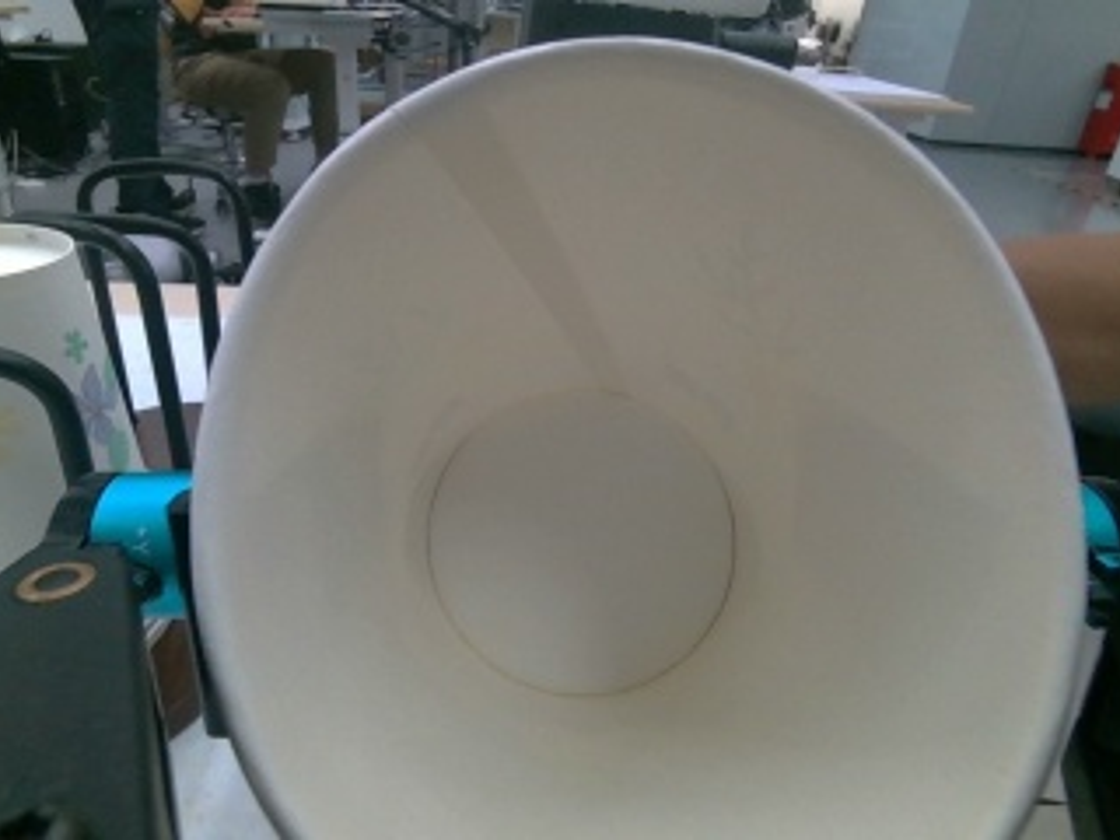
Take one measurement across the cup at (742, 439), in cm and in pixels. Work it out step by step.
True size ≈ 7.7 cm
Opposite edges: (201, 439), (1069, 439)
Apparent size = 1069 - 201 = 868 px
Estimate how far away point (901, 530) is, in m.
0.080
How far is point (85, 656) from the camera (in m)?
0.057
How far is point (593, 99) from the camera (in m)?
0.077
